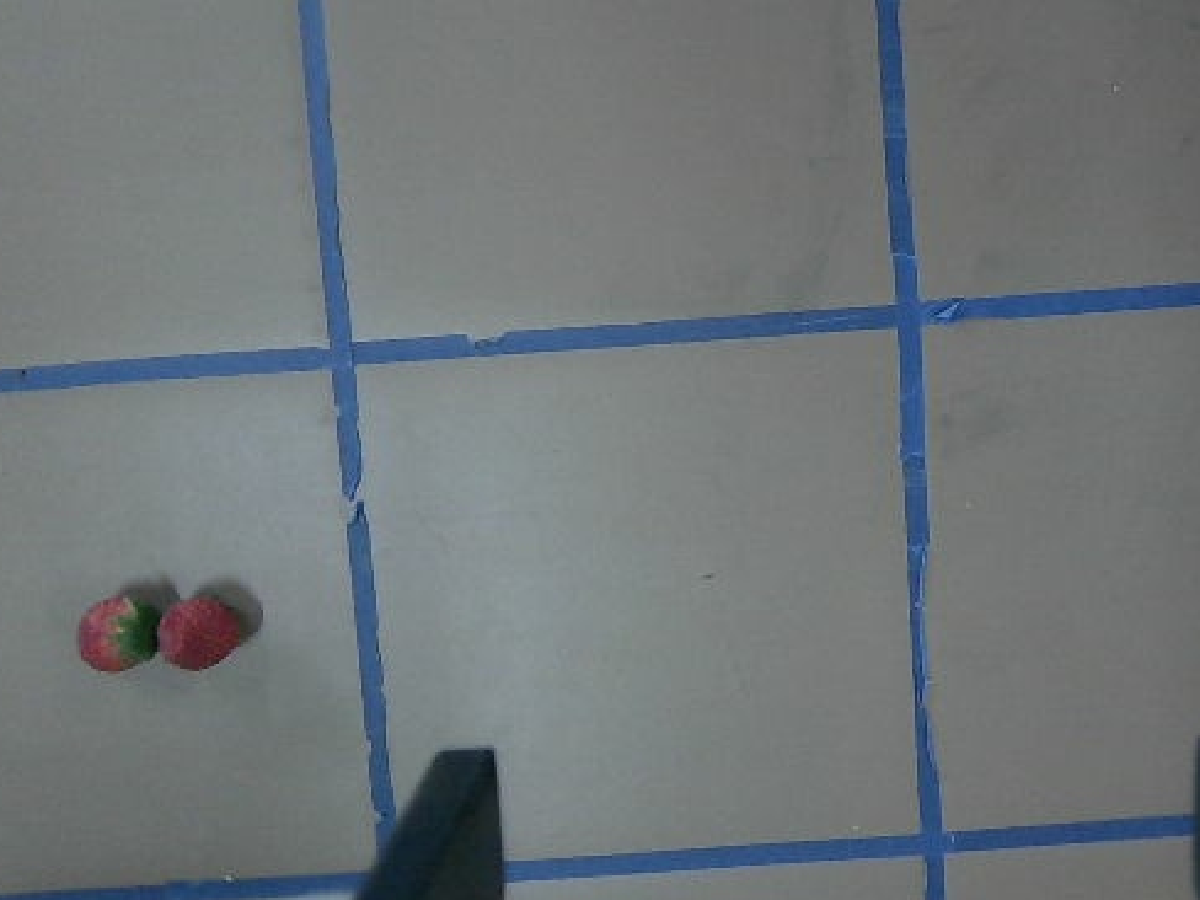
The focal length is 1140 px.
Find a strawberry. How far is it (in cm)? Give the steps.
Position in the image: (119, 625)
Edges: (119, 596), (119, 670)
Apparent size = 670 - 596 = 74 px
Physical size: about 3.0 cm
Depth = focal length * physical size / apparent size = 1140 * 3.0 / 74 = 46.2 cm
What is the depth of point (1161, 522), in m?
0.50
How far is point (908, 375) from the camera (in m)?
0.49
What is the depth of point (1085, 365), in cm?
49.4
